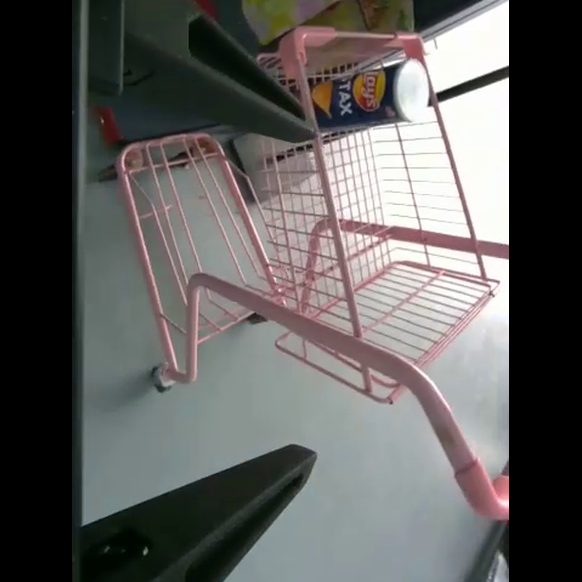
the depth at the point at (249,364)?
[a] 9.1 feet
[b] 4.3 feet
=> b
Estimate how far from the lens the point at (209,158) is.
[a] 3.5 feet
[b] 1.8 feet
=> a
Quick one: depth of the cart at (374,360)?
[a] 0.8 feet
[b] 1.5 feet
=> b
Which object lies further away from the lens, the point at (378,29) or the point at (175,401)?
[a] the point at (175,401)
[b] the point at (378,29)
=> a
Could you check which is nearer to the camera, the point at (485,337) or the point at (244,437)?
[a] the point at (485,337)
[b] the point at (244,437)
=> b
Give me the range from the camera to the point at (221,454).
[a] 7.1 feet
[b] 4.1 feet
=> b
